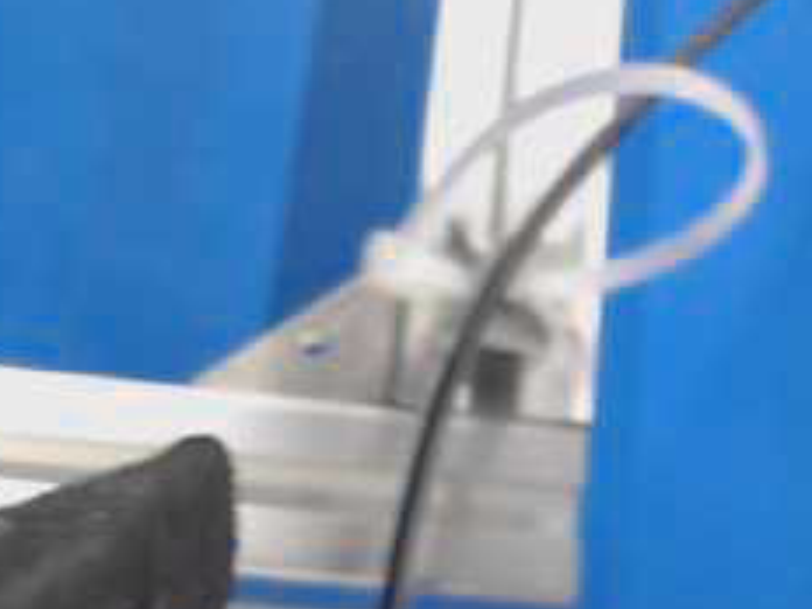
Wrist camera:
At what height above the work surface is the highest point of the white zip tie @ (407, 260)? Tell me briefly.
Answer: The top of the white zip tie @ (407, 260) is 37 millimetres above the work surface.
